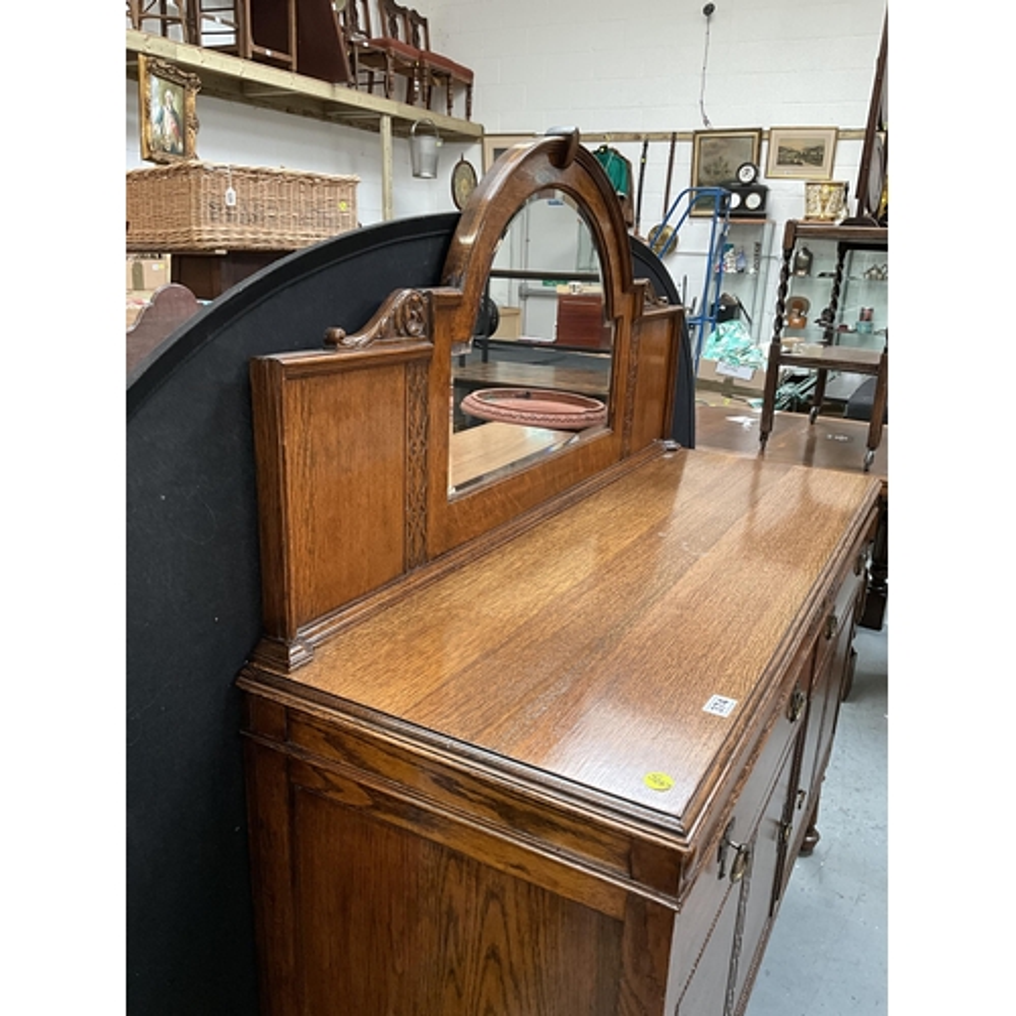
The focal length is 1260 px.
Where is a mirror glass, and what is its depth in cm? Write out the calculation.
Location: (531, 346)
Edge pixels: (498, 476), (572, 200)
Size in pixels = √((572 − 498)² + (476 − 200)²) = 286 px
Physical size ≈ 56.2 cm
Distance from the camera = focal length × physical size / size in pixels = 1260 × 56.2 / 286 = 247.6 cm
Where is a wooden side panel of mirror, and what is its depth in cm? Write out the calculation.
Location: (336, 480)
Edge pixels: (295, 663), (360, 354)
Size in pixels = √((360 − 295)² + (663 − 354)²) = 316 px
Physical size ≈ 46.3 cm
Distance from the camera = focal length × physical size / size in pixels = 1260 × 46.3 / 316 = 184.6 cm
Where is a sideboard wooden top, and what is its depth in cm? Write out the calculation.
Location: (612, 628)
Edge pixels: (328, 706), (864, 523)
Size in pixels = √((864 − 328)² + (706 − 523)²) = 566 px
Physical size ≈ 87.9 cm
Distance from the camera = focal length × physical size / size in pixels = 1260 × 87.9 / 566 = 195.7 cm
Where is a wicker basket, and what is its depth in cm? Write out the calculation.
Location: (240, 220)
Edge pixels: (127, 208), (354, 206)
Size in pixels = √((354 − 127)² + (208 − 206)²) = 227 px
Physical size ≈ 68.2 cm
Distance from the camera = focal length × physical size / size in pixels = 1260 × 68.2 / 227 = 378.6 cm
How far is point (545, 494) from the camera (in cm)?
243.0
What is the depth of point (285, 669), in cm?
180.3
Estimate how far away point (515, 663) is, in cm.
184.5
